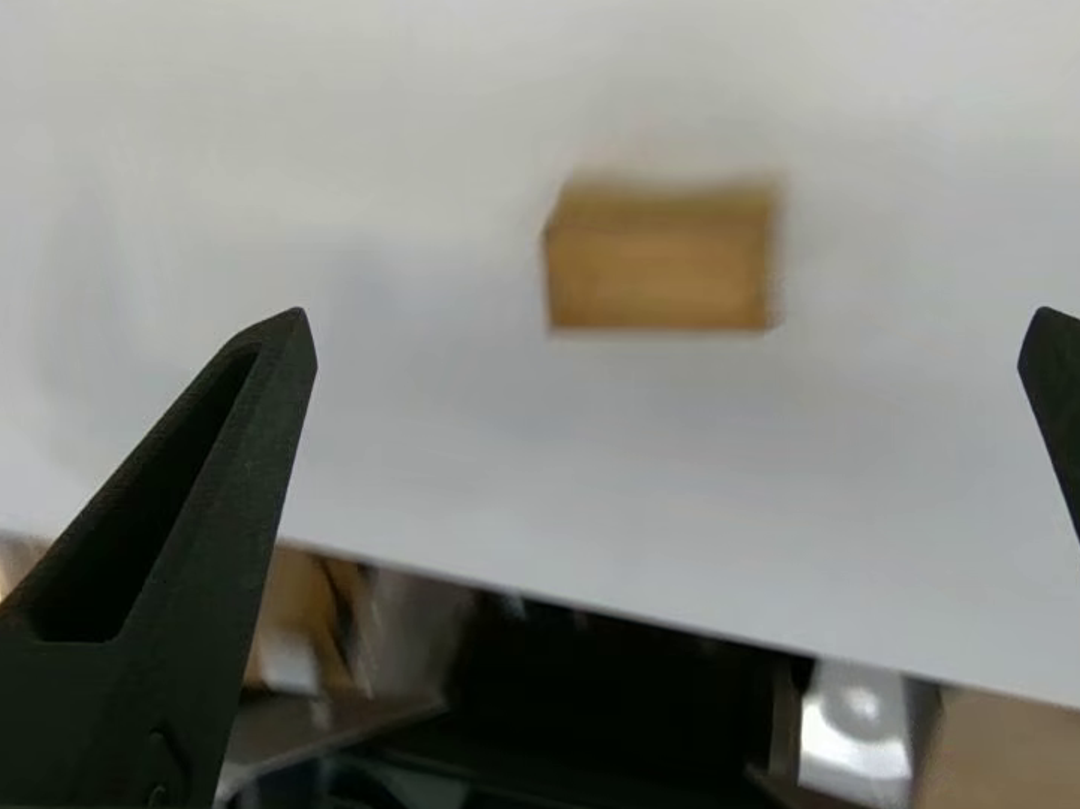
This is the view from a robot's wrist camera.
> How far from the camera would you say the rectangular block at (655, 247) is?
25.1cm, roughly.
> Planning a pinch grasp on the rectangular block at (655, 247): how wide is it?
Maybe 5.8cm.
